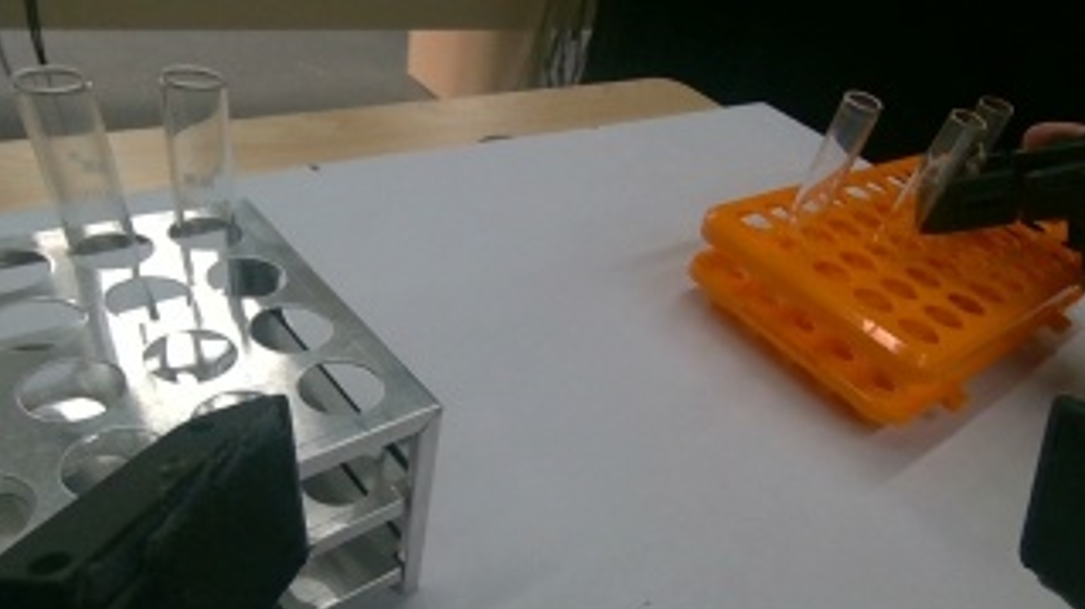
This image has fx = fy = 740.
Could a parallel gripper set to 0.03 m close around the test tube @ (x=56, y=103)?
Yes.
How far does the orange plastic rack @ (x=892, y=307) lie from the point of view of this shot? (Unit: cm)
30.5 cm.
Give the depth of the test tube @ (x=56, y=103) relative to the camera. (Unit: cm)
15.7 cm.
